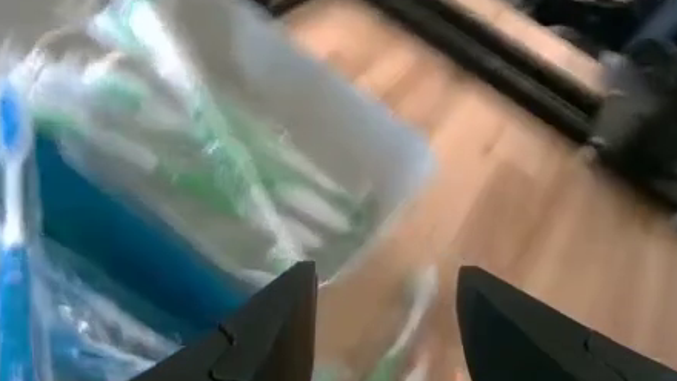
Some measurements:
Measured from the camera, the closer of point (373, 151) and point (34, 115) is point (34, 115).
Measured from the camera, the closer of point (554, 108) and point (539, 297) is point (539, 297).
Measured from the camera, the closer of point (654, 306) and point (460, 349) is point (460, 349).
